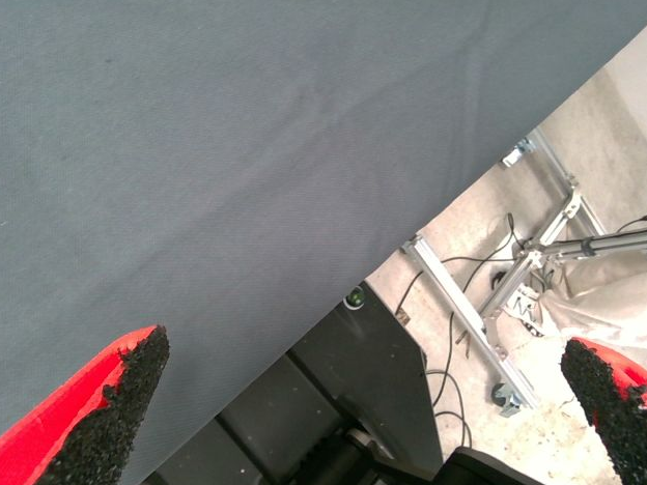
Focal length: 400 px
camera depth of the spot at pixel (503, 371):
1103 millimetres.
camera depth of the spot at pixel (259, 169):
167 millimetres.
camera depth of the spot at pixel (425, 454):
794 millimetres.
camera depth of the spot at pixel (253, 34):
175 millimetres.
